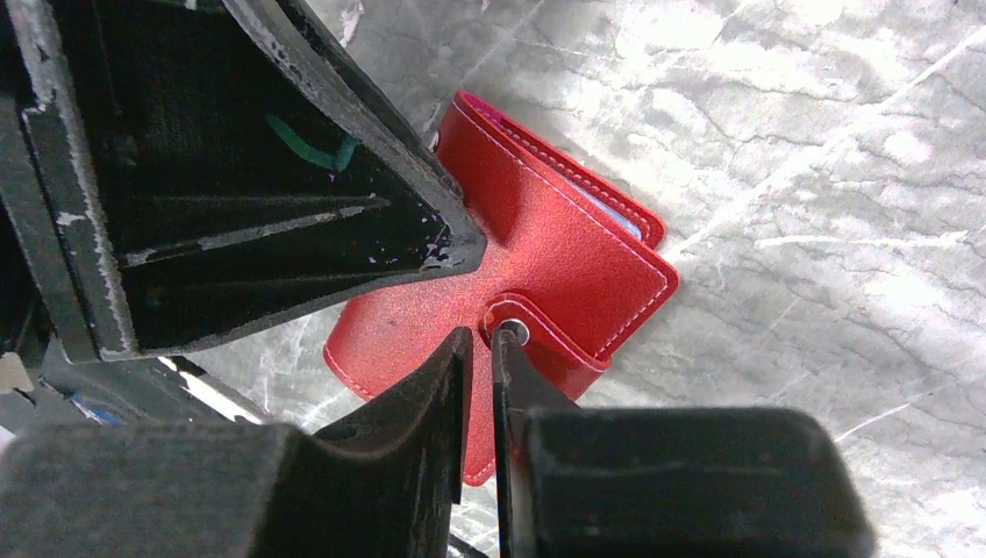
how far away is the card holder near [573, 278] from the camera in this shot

Approx. 14.2 centimeters

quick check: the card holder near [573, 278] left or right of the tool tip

Right

